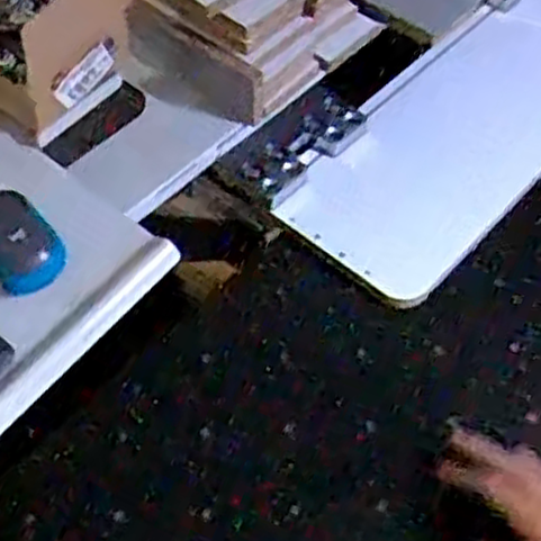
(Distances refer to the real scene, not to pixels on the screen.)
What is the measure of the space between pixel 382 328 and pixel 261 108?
9.14 inches

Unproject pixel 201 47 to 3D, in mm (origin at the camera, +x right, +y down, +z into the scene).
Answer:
(-63, -205, 772)

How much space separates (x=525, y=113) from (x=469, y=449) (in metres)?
0.546

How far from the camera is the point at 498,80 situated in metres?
1.048

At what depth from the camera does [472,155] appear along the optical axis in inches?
41.87

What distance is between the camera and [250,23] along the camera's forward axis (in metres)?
0.745

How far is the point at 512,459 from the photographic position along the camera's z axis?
707mm

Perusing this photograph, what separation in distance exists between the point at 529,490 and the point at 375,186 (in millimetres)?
371

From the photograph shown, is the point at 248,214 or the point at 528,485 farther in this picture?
the point at 248,214

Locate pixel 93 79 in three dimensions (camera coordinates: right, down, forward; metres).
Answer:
(-0.147, -0.159, 0.700)

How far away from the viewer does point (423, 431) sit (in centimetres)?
72.6

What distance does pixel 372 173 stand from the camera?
3.039 ft

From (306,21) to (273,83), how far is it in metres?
0.065

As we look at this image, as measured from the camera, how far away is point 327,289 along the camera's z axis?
800 mm

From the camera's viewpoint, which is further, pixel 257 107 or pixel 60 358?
pixel 257 107

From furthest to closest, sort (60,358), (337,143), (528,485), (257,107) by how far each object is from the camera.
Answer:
1. (337,143)
2. (257,107)
3. (528,485)
4. (60,358)

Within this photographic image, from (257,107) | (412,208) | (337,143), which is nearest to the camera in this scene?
(257,107)

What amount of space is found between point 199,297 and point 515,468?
303 millimetres

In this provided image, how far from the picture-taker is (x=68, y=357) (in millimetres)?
617

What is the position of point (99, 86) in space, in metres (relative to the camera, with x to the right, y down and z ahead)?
(-0.145, -0.156, 0.711)

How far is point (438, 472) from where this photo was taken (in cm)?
70.1

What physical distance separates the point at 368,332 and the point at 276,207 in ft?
0.541
